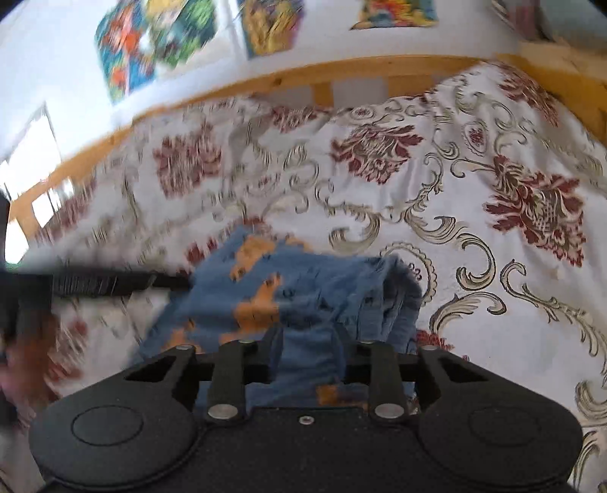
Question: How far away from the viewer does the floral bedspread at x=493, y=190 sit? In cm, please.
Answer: 31.4cm.

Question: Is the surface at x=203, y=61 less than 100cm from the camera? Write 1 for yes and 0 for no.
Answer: 1

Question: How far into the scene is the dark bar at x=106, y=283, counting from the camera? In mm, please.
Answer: 140mm.

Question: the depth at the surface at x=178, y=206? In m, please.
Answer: 0.459m.

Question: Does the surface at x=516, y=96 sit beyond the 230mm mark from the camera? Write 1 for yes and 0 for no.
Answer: 1

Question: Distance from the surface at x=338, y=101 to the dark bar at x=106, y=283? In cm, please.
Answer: 68.3cm.

